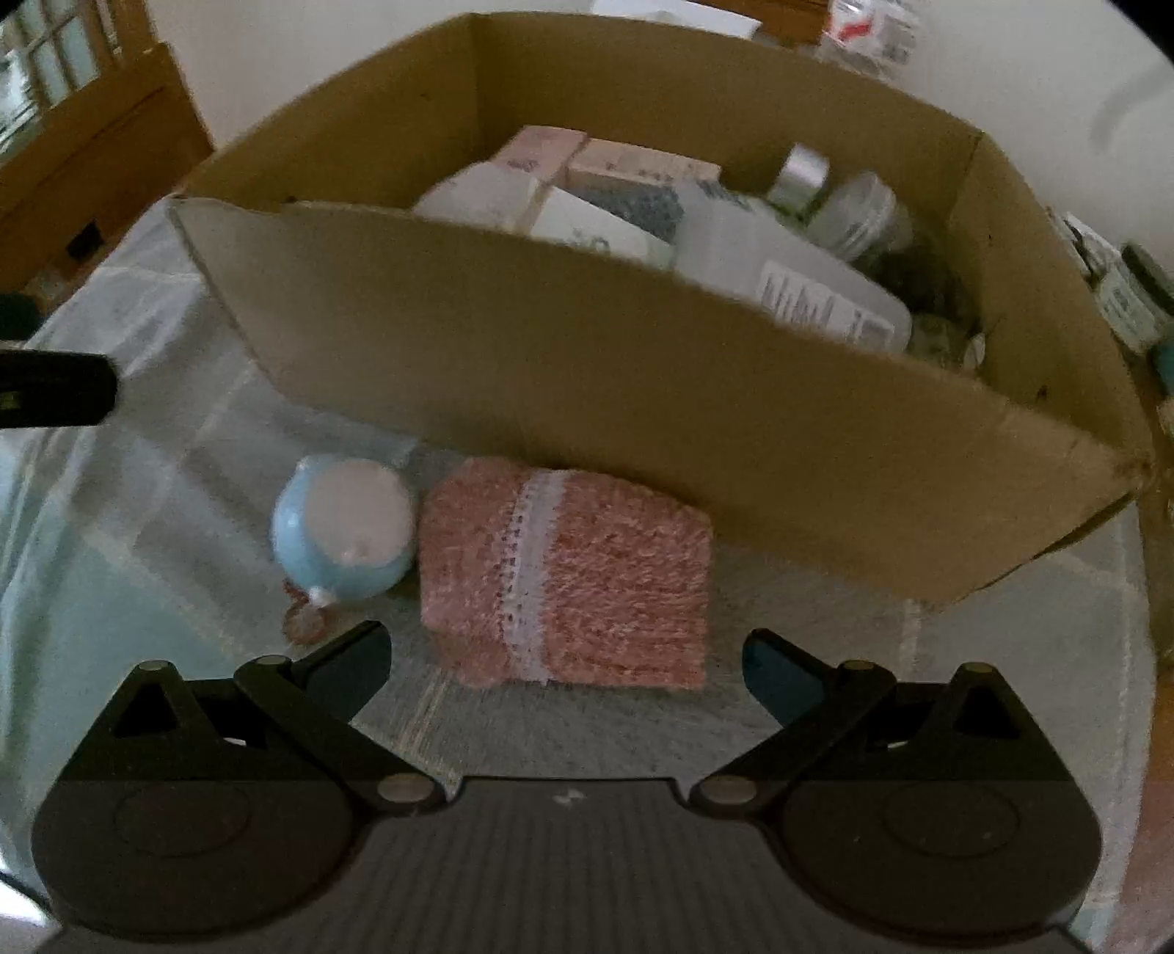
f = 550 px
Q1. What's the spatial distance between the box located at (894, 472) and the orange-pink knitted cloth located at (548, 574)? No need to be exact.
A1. 9 centimeters

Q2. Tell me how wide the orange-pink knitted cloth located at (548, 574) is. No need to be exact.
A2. 8 centimeters

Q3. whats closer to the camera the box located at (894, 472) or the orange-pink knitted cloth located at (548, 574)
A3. the box

